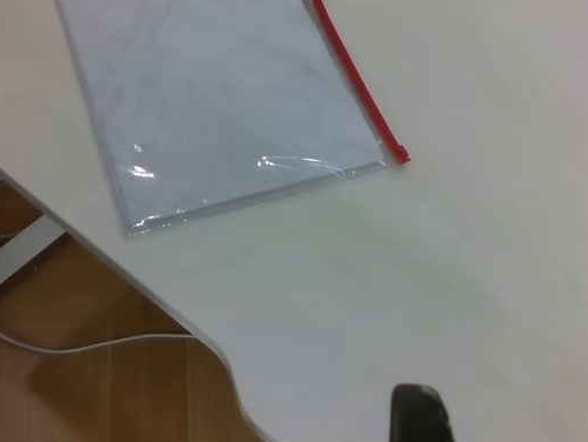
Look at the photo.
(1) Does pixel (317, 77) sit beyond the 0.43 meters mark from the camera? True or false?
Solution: true
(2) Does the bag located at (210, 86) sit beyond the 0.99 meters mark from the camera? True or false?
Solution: false
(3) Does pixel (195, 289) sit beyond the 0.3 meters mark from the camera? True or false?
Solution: true
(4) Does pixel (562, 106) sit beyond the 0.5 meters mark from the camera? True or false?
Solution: true
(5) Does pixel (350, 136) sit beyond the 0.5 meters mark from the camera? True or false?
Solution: true
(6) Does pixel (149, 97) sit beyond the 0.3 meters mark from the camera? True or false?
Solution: true
